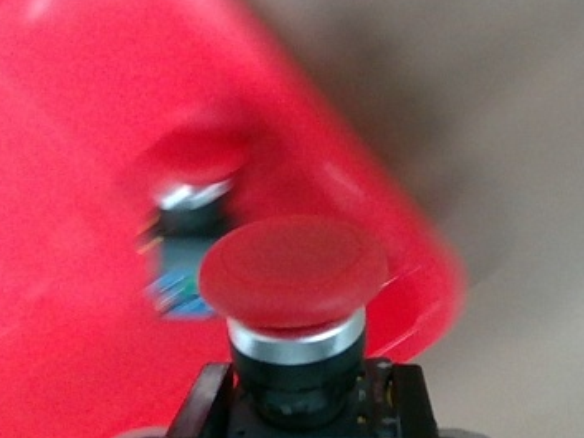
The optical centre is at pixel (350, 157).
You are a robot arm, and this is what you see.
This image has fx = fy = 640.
Query: Locate the red-capped button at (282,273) in 3D relative to the camera. Output x, y, z in cm, where the axes are x right, y down, z forward.
Result: (-1.4, 2.3, 12.7)
